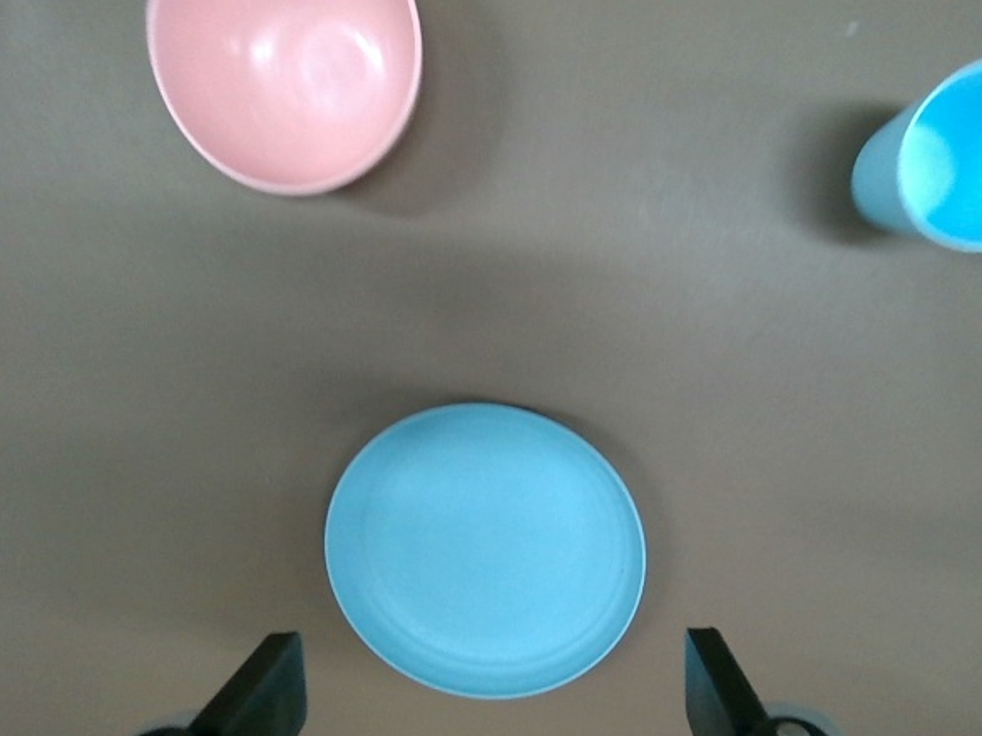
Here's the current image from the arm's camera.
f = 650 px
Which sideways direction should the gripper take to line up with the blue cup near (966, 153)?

Right

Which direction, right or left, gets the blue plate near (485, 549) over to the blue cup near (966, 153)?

Right

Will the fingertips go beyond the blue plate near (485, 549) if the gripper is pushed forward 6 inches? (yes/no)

No

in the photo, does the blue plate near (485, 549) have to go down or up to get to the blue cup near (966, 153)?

Up

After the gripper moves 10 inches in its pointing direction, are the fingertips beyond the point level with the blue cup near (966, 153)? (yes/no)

Yes

